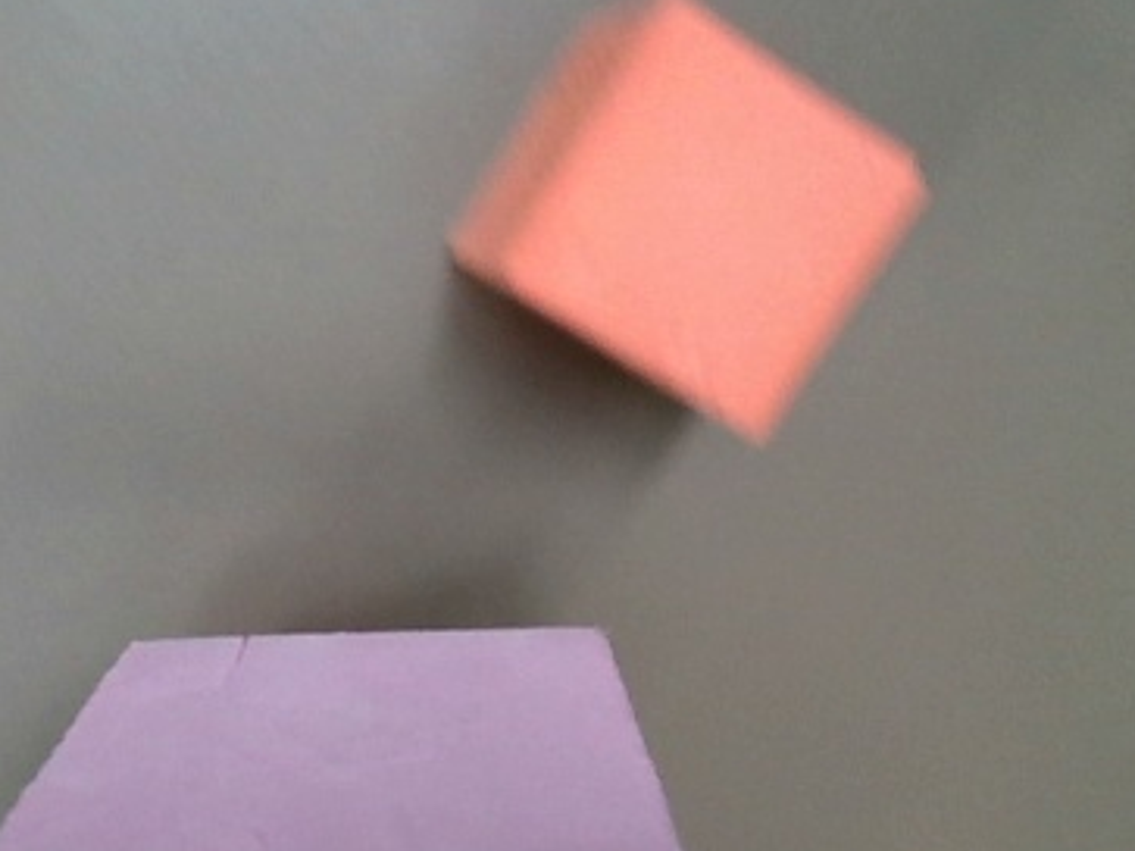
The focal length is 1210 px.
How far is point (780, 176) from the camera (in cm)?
22.7
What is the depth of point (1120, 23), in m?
0.29
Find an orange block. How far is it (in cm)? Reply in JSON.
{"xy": [689, 208], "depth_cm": 22.6}
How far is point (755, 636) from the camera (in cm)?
31.5
